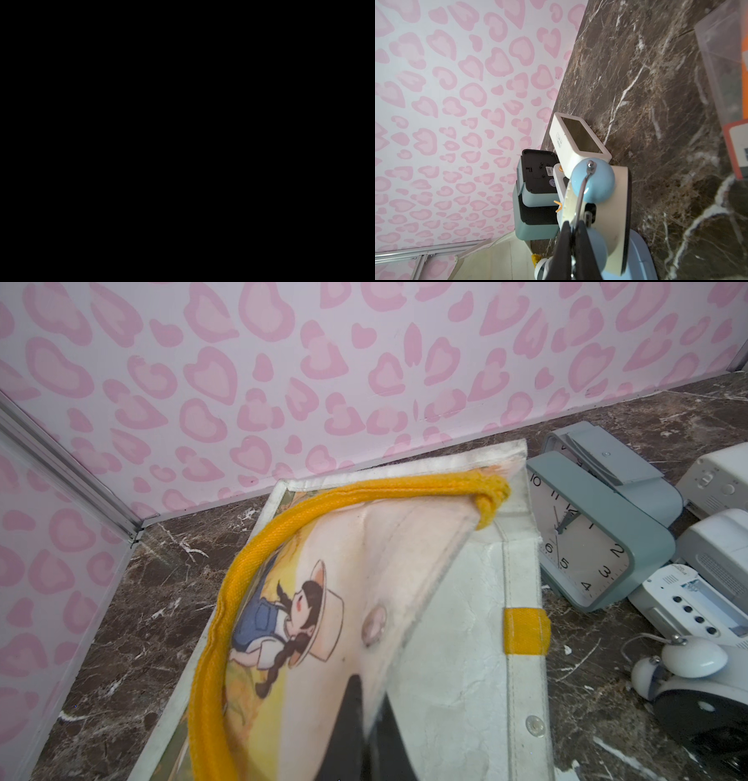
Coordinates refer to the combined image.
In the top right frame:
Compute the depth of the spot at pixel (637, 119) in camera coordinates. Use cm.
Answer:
21.3 cm
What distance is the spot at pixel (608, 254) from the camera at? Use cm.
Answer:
9.2 cm
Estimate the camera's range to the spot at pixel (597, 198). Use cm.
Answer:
9.5 cm
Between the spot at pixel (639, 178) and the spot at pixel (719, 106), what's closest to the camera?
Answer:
the spot at pixel (719, 106)
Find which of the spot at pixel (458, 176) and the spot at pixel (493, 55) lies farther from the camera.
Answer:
the spot at pixel (458, 176)
